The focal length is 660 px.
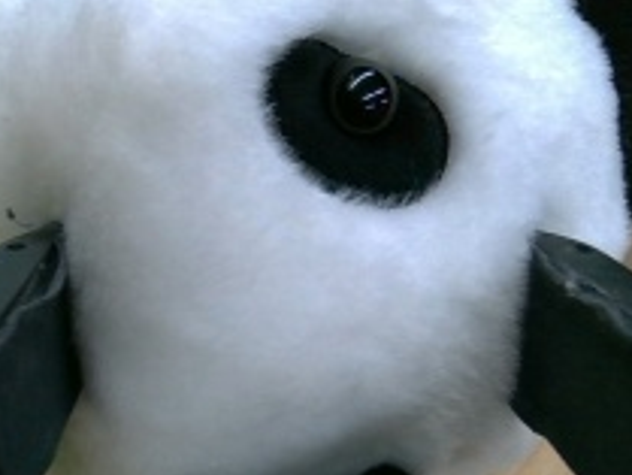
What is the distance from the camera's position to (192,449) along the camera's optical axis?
0.08m

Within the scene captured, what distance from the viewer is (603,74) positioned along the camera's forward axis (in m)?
0.10

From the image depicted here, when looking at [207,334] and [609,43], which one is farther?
[609,43]

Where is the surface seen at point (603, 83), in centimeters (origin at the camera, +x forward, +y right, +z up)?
(9.5, 3.8, 2.1)

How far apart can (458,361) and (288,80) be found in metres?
0.04

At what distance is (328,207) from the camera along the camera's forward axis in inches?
3.01

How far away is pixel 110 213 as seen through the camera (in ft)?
0.25

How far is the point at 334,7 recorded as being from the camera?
0.256 feet

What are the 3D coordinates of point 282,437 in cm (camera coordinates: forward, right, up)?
(7.8, -0.4, -2.4)

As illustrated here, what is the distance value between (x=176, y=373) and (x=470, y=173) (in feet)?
0.14

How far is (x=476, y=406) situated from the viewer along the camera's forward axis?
8.7cm

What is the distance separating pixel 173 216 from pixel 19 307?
0.02 metres

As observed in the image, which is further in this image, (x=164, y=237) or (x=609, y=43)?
(x=609, y=43)

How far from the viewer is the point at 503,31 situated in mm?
86

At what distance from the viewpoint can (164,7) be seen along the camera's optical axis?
73 millimetres

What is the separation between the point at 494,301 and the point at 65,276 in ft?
0.18

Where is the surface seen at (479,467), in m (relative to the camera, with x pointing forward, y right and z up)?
(0.095, 0.022, -0.032)

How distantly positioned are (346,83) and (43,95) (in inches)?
1.52

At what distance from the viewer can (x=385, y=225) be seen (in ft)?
0.26

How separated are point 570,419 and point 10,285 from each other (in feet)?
0.21
